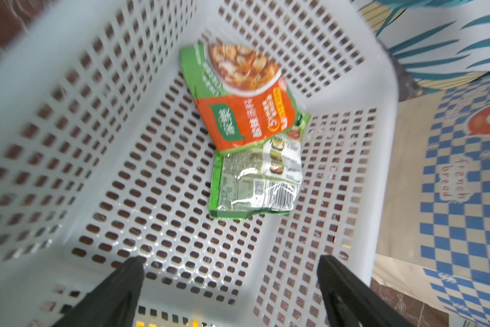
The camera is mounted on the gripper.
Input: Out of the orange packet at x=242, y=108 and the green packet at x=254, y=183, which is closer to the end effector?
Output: It would be the green packet.
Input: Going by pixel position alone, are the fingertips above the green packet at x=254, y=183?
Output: No.
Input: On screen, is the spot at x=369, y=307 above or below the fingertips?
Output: The spot at x=369, y=307 appears below the fingertips in the photo.
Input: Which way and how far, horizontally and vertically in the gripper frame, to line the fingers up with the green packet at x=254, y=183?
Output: Shift 2.8 cm to the right and 3.8 cm down.
